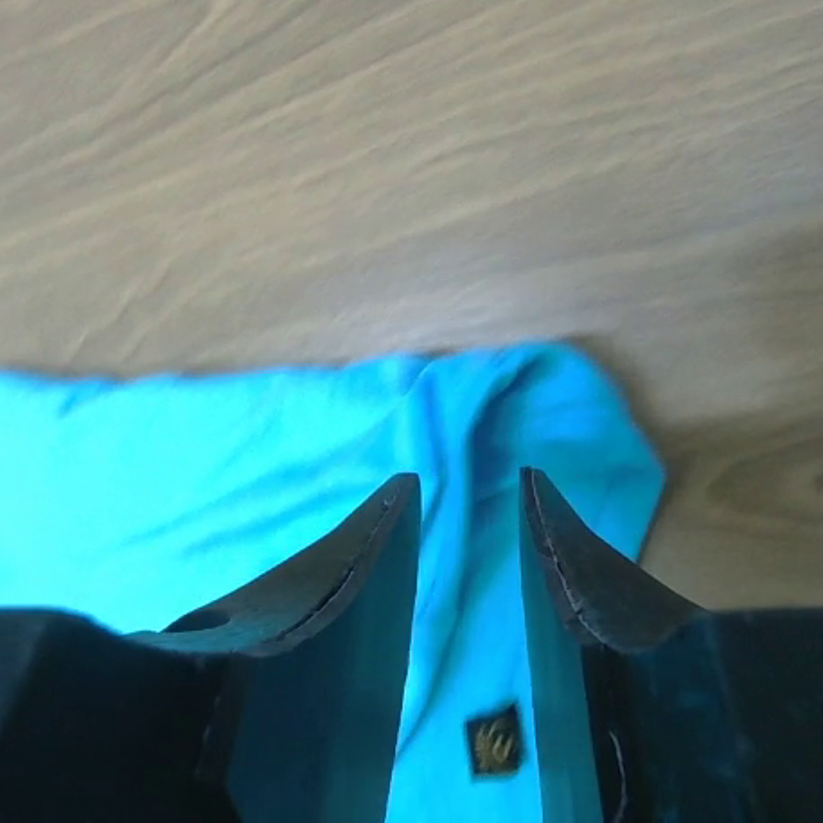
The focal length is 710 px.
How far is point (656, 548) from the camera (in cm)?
17.5
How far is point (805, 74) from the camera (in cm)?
15.1
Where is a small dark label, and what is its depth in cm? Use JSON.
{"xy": [493, 743], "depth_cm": 19.3}
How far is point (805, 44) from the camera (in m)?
0.151
